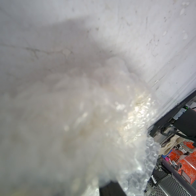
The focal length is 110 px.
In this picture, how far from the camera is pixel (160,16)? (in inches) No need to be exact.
3
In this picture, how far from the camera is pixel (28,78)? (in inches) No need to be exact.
2
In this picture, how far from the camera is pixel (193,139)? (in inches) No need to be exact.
12
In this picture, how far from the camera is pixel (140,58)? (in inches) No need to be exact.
3
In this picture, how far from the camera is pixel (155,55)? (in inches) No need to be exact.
4
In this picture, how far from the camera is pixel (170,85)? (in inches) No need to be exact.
6
